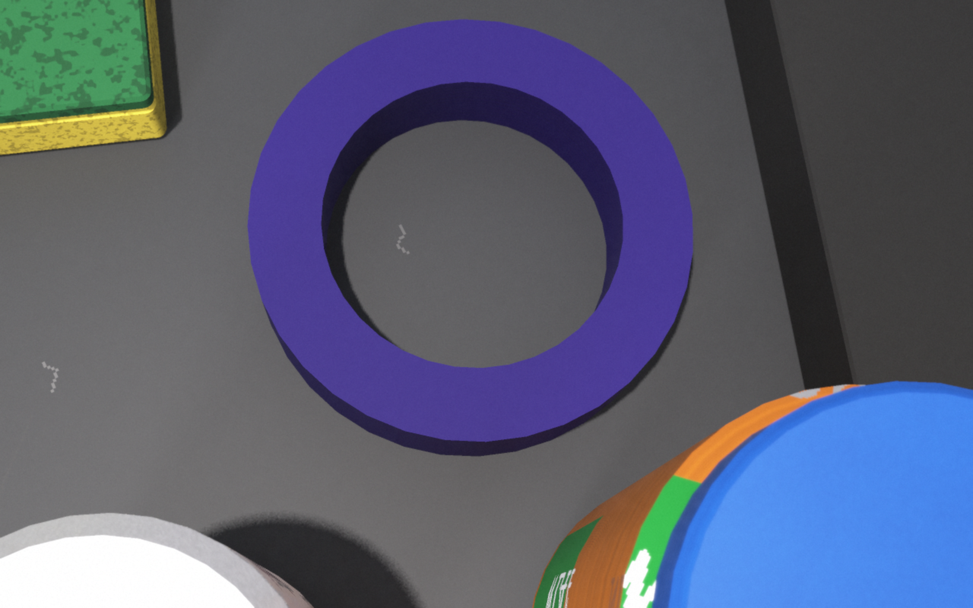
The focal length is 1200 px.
How far is pixel column 927, row 370 from me, looking through this camera (cm)? Round it. Reply in plain English.
Answer: About 29cm from the camera.
Using depth, how far is pixel column 694, row 182 from pixel column 816, row 440 (cm)? Round it. Reply in plain English.
Answer: My estimate is 17cm.
the depth at pixel column 726, row 341 (cm)? Round it. Reply in plain English.
Answer: Its depth is about 32cm.
Would pixel column 816, row 440 be more than 11cm from the camera in this shot? Answer yes or no.
Answer: Yes
Between pixel column 911, row 425 and pixel column 65, row 100, how much farther out is the latter (cm)? Round it. Reply in plain English.
Answer: It's 13cm farther away.
